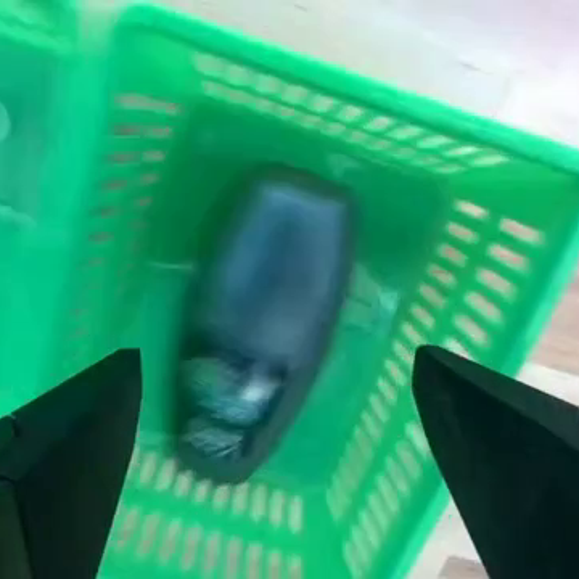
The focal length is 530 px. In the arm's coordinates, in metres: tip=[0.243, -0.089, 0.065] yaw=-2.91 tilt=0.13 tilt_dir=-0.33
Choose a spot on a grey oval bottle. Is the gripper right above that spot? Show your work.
Grey oval bottle: at (259, 314)
Spot straight below the gripper: (296, 320)
Gap right in the picture ≈ -0.010 m
Gap up in the picture ≈ 0.002 m
Picture right, in the arm's axes = (cos(yaw), sin(yaw)) = (cos(-2.91), sin(-2.91)) = (-0.973, -0.230)
Picture up, in the arm's axes = (-sin(yaw), cos(yaw)) = (0.230, -0.973)
Move = gap right × picture right + gap up × picture up = -0.010 × (-0.973, -0.230) + 0.002 × (0.230, -0.973) = (0.010, 0.000) m
Goal = tip + move = (0.243, -0.089) + (0.010, 0.000) = (0.253, -0.089) m
Length of the move = √(0.010² + 0.000²) = 0.010 m
Lined up (within 0.02 m)? 0.010 < 0.02, so yes
